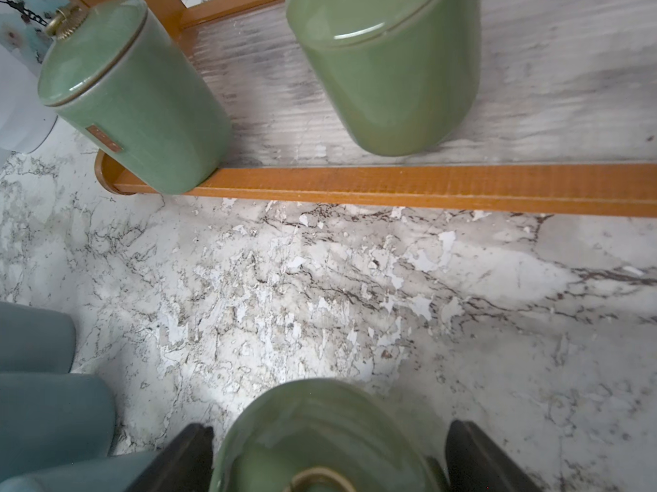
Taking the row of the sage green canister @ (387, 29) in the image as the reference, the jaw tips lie below it.
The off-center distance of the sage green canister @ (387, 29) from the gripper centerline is 22 mm to the right.
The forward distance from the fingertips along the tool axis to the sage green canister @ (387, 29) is 69 mm.
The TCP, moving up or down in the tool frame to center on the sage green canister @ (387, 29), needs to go 104 mm up.
